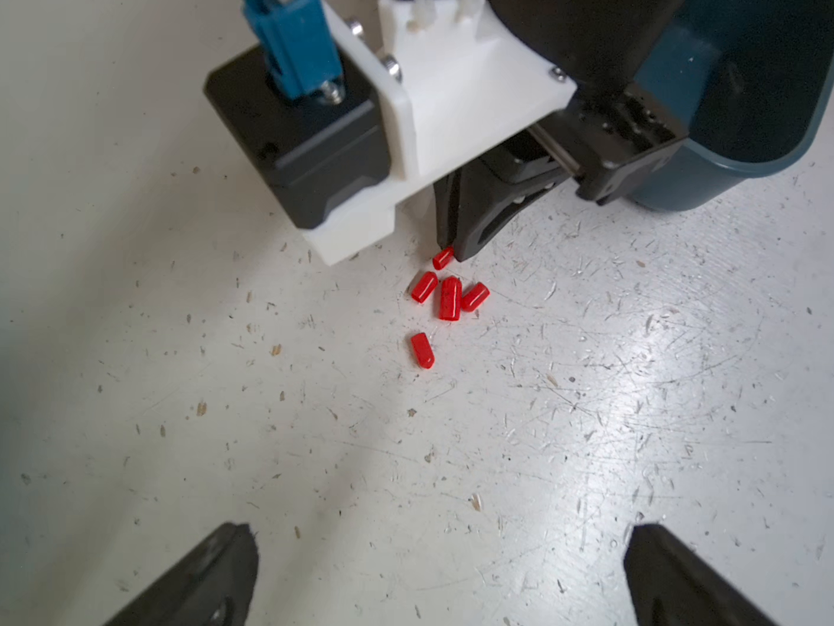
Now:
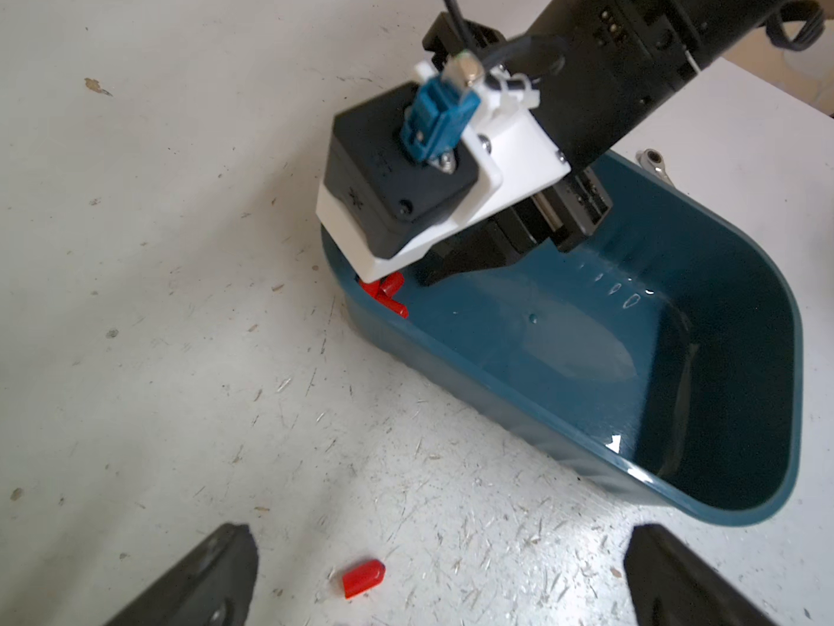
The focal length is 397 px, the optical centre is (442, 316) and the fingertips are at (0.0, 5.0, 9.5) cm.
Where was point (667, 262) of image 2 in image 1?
[723, 8]
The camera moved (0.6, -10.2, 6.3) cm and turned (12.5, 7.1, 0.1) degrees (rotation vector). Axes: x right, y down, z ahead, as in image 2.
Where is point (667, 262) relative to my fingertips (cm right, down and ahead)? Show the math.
Match in image 1: (723, 8)
Lens distortion: small, but non-square pixels can throw off triangulation
Estimated depth ≈ 26.2 cm
Right of the camera ≈ 14.9 cm
Down from the camera ≈ -3.3 cm
From the fingertips = (right, down, depth) − fingertips = (14.9, -3.3, 26.2) − (0.0, 5.0, 9.5) = (14.9, -8.3, 16.7) cm
Between the fingers? no
